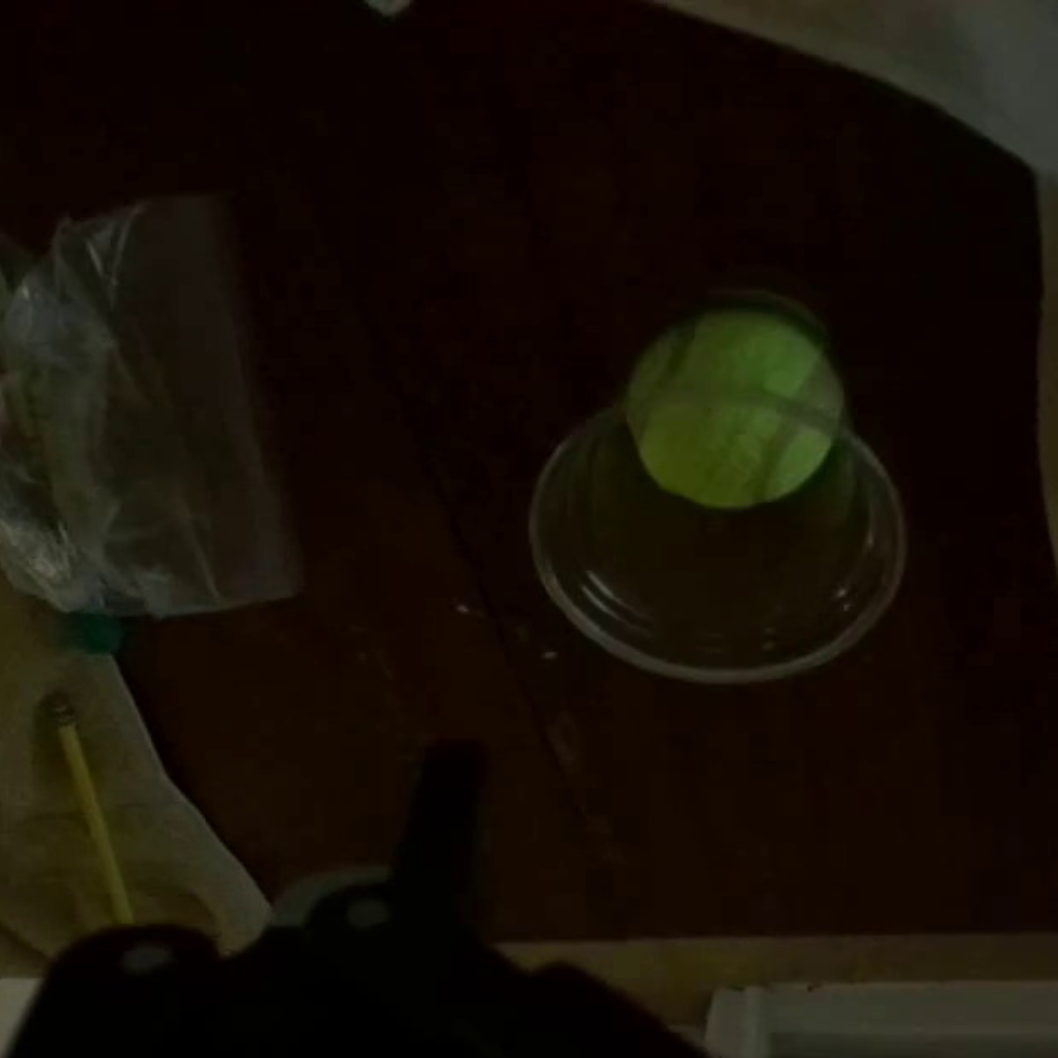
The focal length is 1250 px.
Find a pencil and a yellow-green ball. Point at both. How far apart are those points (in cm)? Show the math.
Pencil: pixel (92, 816), depth ~ 59.9 cm
Yellow-green ball: pixel (737, 413), depth ~ 33.7 cm
Offset across the image ~ 31.8 cm
Depth offset = 59.9 - 33.7 = 26.2 cm
Total distance = sqrt(offset across the image**2 + depth offset**2) = sqrt(31.8**2 + 26.2**2) = 41.2 cm
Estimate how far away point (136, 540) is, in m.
0.45
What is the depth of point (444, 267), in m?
0.39
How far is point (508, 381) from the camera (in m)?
0.42
